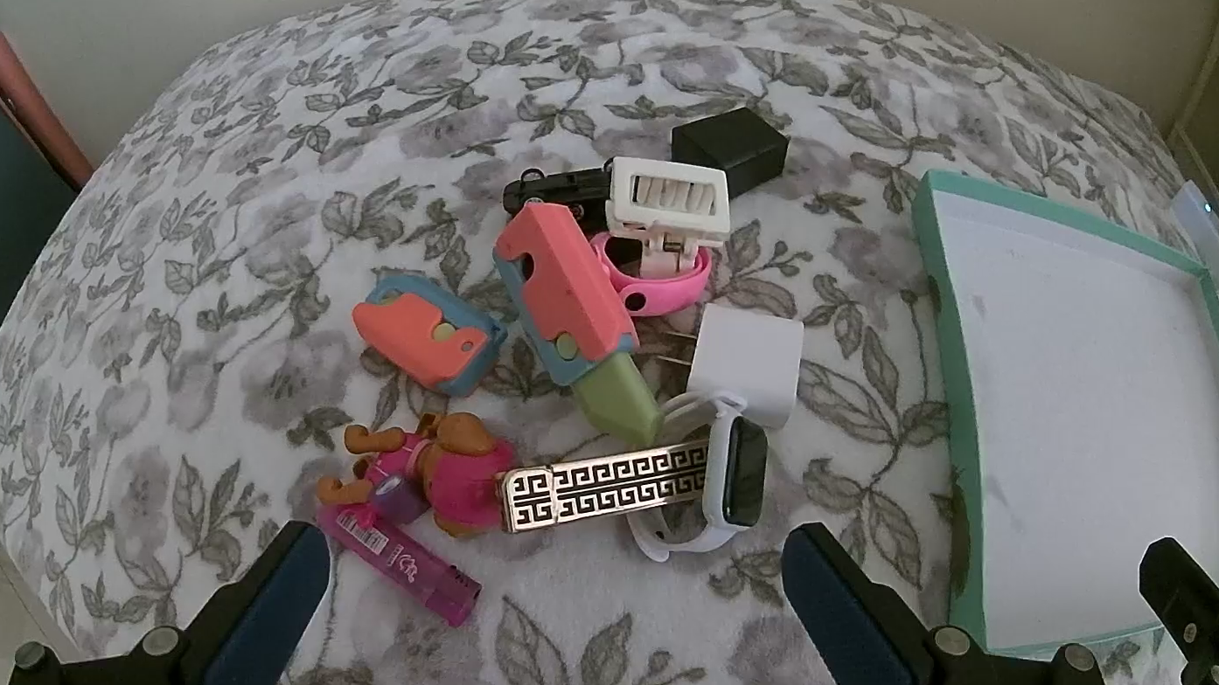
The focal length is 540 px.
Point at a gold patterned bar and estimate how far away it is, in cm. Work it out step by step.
Location: (658, 476)
Endpoints: (601, 457), (610, 512)
Span in pixels = √((610 - 601)² + (512 - 457)²) = 56 px
Actual span ≈ 1.9 cm
Depth = focal length × actual span / span in pixels = 540 × 1.9 / 56 = 18.3 cm
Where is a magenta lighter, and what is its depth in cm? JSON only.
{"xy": [435, 583], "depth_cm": 19.0}
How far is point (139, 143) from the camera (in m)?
0.478
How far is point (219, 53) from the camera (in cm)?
55.4
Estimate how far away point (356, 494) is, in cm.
20.1
